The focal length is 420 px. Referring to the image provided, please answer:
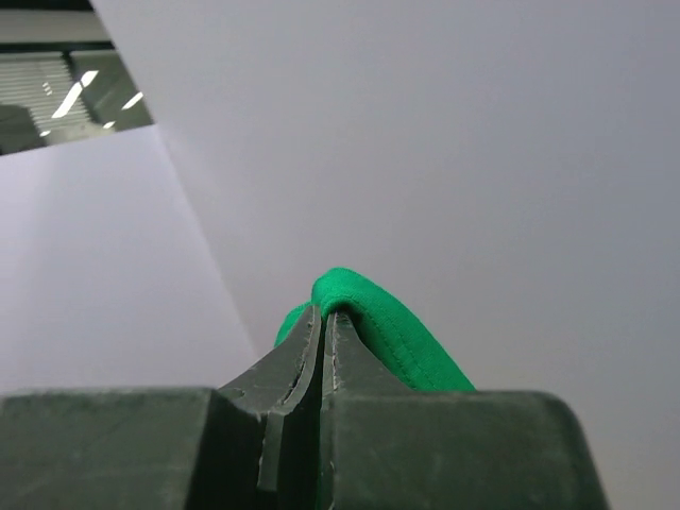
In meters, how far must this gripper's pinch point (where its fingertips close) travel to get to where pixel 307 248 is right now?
0.569

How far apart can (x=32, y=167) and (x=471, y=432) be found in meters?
0.894

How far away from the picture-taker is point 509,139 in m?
0.429

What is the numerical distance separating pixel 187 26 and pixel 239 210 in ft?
1.036

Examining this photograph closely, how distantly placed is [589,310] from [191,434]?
508 mm

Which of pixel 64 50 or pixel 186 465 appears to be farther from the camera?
pixel 64 50

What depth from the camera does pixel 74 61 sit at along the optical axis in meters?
2.966

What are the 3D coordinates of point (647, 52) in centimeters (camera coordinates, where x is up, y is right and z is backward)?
(16.4, 24.4, -33.2)

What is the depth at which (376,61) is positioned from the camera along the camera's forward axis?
483mm

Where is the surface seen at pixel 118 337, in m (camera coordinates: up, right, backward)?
(-0.151, -0.425, -0.792)

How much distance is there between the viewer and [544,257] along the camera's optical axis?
460 mm

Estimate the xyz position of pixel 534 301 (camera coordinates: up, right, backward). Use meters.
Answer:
(-0.051, 0.226, -0.490)

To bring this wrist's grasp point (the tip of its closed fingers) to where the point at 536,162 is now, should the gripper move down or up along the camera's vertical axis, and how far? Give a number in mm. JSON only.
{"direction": "up", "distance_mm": 116}

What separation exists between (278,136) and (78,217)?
41.9 cm

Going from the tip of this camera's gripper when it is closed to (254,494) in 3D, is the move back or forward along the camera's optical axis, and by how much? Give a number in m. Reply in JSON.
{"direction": "back", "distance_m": 0.102}

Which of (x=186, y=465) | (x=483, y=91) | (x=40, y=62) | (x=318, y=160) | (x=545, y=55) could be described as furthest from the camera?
(x=40, y=62)

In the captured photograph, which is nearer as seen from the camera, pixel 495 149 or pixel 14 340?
pixel 495 149

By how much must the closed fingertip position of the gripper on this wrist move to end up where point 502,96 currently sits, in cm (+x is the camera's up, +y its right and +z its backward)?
(18.0, 16.4, -26.6)

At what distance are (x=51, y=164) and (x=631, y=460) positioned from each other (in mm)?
980

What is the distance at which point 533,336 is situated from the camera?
1.670ft

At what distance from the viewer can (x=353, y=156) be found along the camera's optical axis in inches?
22.38

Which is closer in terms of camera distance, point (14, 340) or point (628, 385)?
point (628, 385)

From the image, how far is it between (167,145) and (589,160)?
2.532 feet

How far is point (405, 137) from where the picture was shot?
50.6 cm

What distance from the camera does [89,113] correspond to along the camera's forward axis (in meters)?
2.984

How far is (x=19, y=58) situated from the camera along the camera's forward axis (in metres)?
2.767

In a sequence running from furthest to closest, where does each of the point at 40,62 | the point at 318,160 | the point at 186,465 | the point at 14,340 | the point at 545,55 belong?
the point at 40,62 → the point at 14,340 → the point at 318,160 → the point at 545,55 → the point at 186,465
